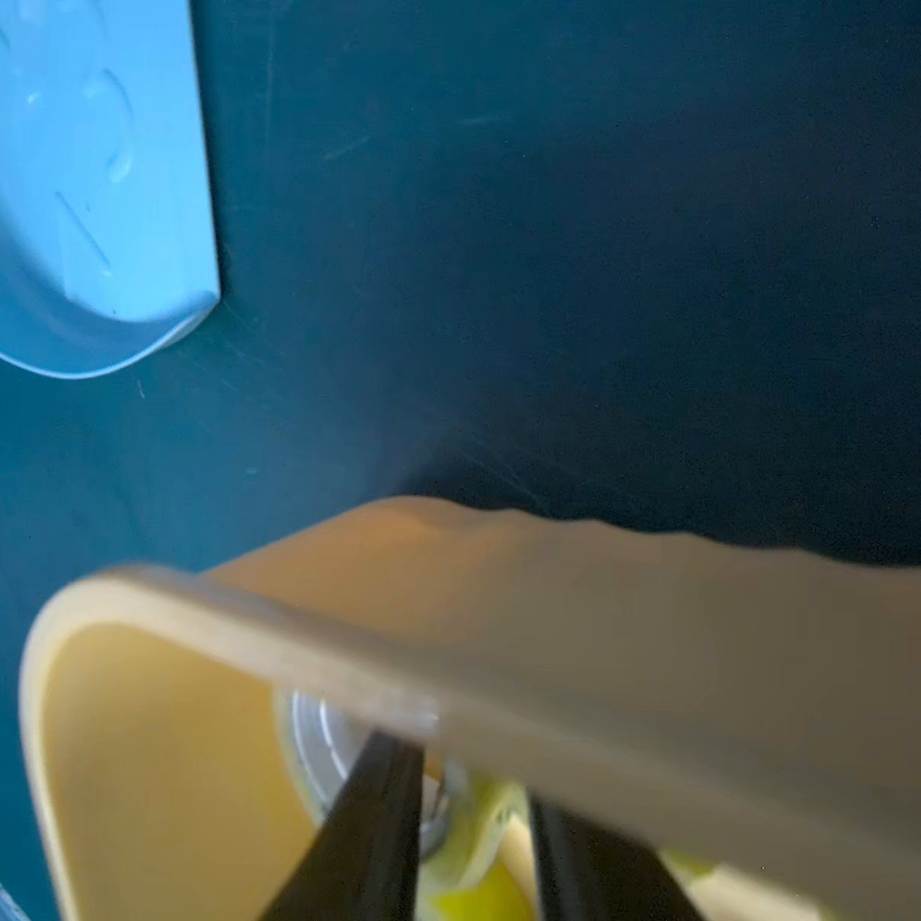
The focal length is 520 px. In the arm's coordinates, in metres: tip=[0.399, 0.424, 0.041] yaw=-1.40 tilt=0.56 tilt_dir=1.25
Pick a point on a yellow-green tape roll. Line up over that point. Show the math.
Yellow-green tape roll: pixel (470, 853)
Going straight down, the gripper lands at: (512, 673)
Gap right in the image ~ 0.002 m
Gap up in the image ~ -0.024 m
Image right, in the arm's axes = (cos(yaw), sin(yaw)) = (cos(-1.40), sin(-1.40)) = (0.170, -0.985)
Image up, in the arm's axes = (-sin(yaw), cos(yaw)) = (0.985, 0.170)
Move = gap right * image right + gap up * image up = 0.002 * (0.170, -0.985) + (-0.024) * (0.985, 0.170) = (-0.023, -0.006) m
Target = tip + move = (0.399, 0.424) + (-0.023, -0.006) = (0.376, 0.418) m
Distance to move = sqrt((-0.023)**2 + (-0.006)**2) = 0.024 m
Lined up before moving (within 0.02 m)? 0.024 >= 0.02, so no
